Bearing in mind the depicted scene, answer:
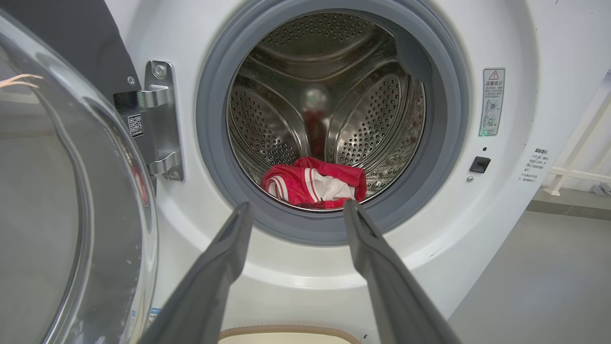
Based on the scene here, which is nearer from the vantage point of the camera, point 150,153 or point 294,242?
point 150,153

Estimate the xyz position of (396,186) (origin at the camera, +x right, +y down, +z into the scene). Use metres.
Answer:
(0.140, 0.028, 0.361)

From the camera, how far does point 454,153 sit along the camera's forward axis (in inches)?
11.61

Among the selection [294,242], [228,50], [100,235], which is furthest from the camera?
[294,242]

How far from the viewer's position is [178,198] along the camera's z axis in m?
0.308

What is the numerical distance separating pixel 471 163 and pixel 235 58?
31.4 centimetres

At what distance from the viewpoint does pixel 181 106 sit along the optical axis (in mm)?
257

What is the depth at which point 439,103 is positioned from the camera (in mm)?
287

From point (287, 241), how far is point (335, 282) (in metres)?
0.107

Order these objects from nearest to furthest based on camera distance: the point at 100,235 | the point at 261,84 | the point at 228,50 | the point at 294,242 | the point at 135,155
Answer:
the point at 135,155 → the point at 100,235 → the point at 228,50 → the point at 294,242 → the point at 261,84

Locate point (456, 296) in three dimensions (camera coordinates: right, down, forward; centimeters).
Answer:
(25.8, 21.8, 39.5)

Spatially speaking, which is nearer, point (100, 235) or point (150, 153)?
point (100, 235)

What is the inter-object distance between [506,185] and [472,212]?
56mm

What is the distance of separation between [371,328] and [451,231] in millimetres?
237

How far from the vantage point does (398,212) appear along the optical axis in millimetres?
335

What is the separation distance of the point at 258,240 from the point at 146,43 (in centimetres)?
27.5

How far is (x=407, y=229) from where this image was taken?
35.0 cm

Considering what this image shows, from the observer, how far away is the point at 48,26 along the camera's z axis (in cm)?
12.4

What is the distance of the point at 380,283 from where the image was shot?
0.068m

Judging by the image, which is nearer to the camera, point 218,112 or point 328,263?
point 218,112

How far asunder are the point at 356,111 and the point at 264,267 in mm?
431

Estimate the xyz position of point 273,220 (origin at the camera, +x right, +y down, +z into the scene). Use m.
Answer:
(-0.044, 0.075, 0.335)

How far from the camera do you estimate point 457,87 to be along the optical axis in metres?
0.258
